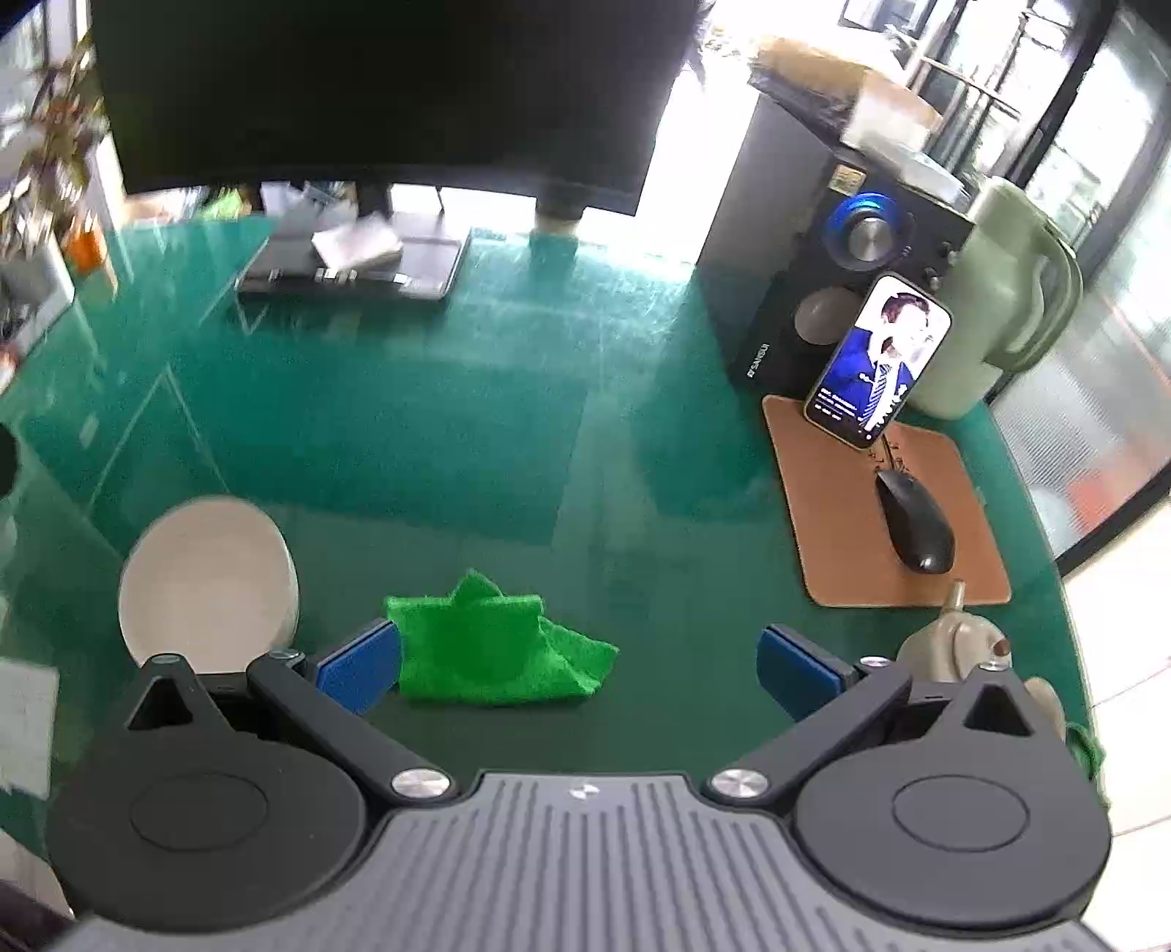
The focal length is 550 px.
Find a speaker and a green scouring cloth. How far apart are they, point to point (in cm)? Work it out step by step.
Speaker: at (811, 220), depth ~ 31.7 cm
Green scouring cloth: at (473, 646), depth ~ 29.1 cm
Difference across the image ~ 35.1 cm
Depth difference = 31.7 - 29.1 = 2.6 cm
Distance = sqrt(difference across the image**2 + depth difference**2) = sqrt(35.1**2 + 2.6**2) = 35.2 cm
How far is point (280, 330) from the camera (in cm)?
41.9
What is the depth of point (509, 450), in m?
0.38
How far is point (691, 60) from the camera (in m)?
0.32
